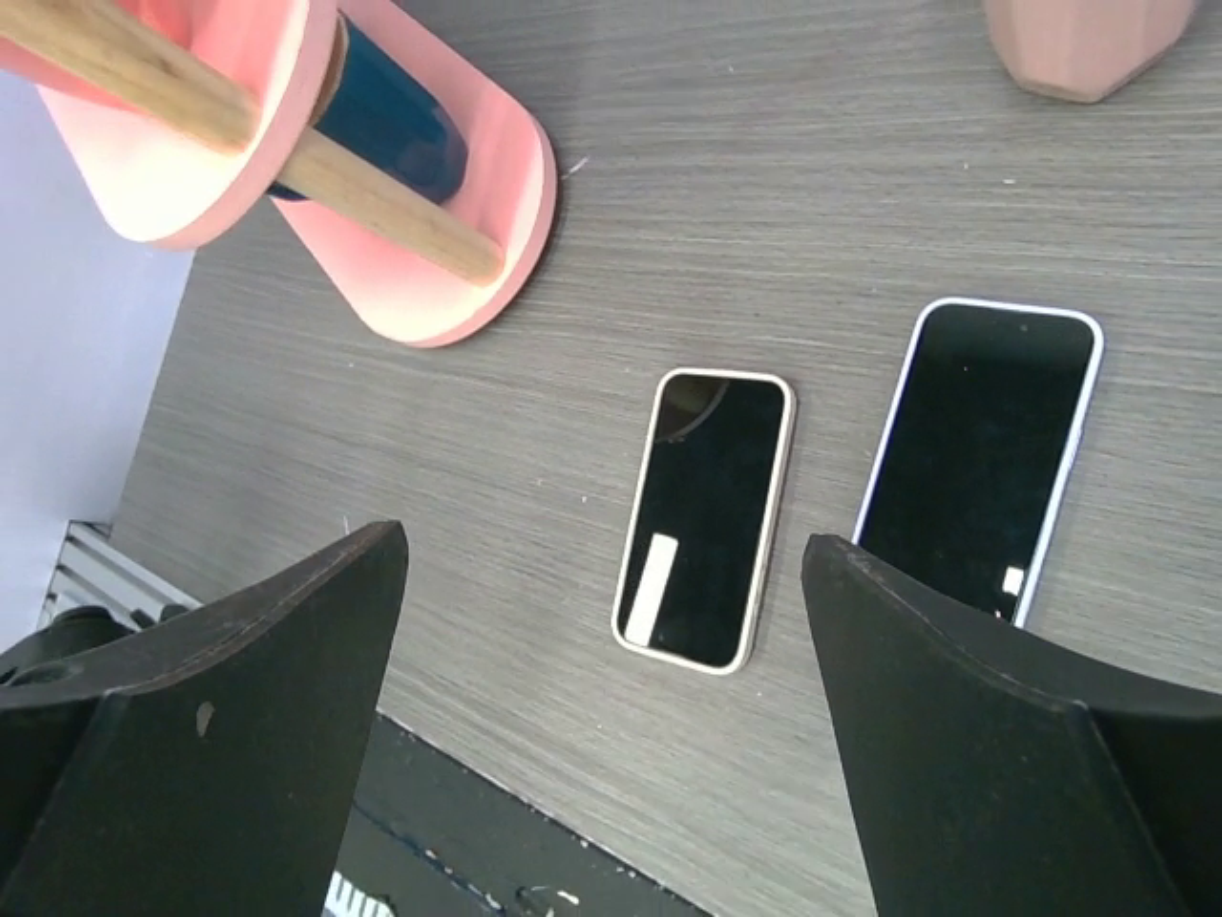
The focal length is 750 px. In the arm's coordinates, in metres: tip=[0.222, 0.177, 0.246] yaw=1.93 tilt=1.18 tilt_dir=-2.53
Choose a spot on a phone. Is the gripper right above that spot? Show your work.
Phone: pixel (982, 430)
Where the gripper would land: (870, 598)
Offset right in the image ≈ 0.055 m
Offset up in the image ≈ 0.069 m
Image right, in the arm's axes = (cos(yaw), sin(yaw)) = (cos(1.93), sin(1.93)) = (-0.352, 0.936)
Image up, in the arm's axes = (-sin(yaw), cos(yaw)) = (-0.936, -0.352)
Move = offset right × image right + offset up × image up = 0.055 × (-0.352, 0.936) + 0.069 × (-0.936, -0.352) = (-0.084, 0.027) m
New position = tip + move = (0.222, 0.177) + (-0.084, 0.027) = (0.138, 0.204) m
Length of the move = √((-0.084)² + 0.027²) = 0.088 m
Lined up (within 0.02 m)? 0.088 ≥ 0.02, so no
